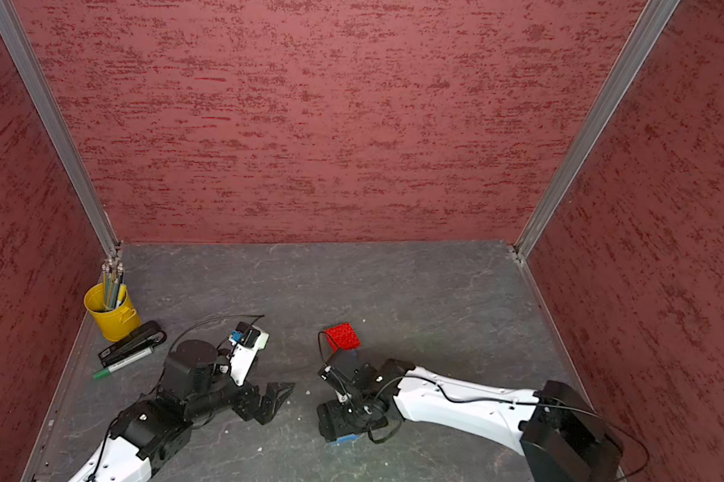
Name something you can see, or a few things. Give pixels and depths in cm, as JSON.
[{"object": "pencils in cup", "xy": [114, 286], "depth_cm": 95.6}, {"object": "yellow pencil cup", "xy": [115, 324], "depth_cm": 98.2}]
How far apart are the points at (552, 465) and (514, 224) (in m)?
0.916
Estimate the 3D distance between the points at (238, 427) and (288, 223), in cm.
56.9
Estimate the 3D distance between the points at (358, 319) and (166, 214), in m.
0.597
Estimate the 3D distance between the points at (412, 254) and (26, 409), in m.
1.009
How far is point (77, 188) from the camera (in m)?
1.082
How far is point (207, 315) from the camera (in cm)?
108.1
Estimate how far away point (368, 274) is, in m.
1.190
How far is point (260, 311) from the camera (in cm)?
109.8
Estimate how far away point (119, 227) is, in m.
1.219
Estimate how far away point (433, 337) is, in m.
1.043
